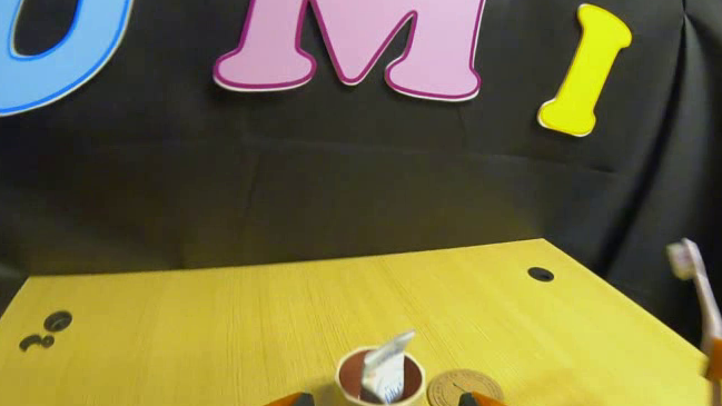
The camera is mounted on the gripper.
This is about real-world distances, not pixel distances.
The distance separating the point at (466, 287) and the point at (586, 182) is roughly 0.392 m.
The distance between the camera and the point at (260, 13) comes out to 0.345 m.
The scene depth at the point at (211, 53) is 0.357 m.
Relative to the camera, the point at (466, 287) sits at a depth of 0.548 m.
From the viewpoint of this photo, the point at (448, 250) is 0.662 m away.
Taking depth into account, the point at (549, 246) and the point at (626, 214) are 0.275 m apart.
